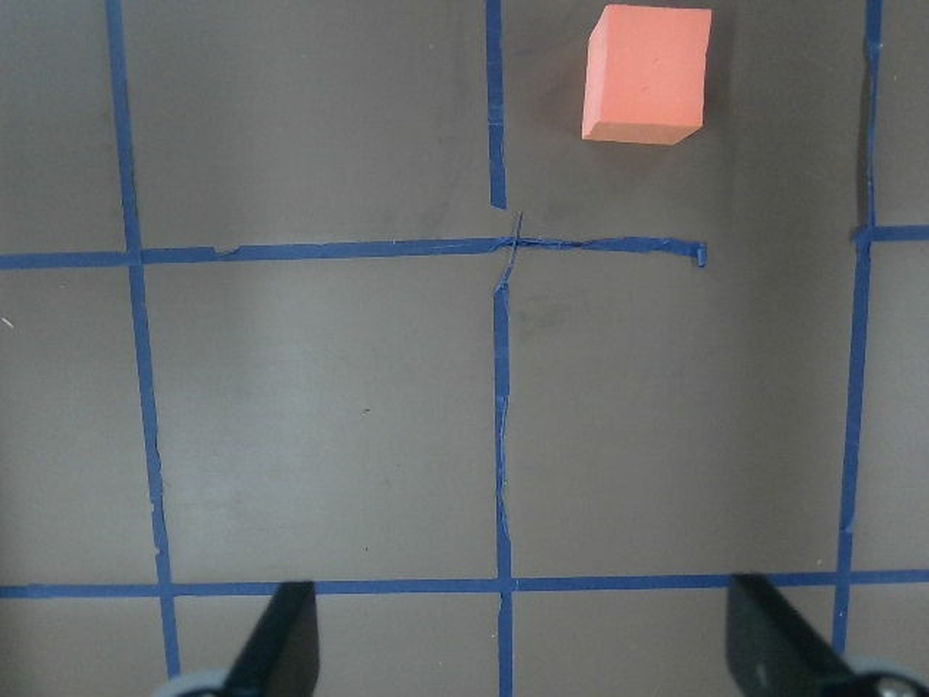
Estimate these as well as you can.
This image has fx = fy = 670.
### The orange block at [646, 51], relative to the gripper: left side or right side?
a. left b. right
b

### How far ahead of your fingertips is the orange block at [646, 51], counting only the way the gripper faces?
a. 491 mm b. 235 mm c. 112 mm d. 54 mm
b

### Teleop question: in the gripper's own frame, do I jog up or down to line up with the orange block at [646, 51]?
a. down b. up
b

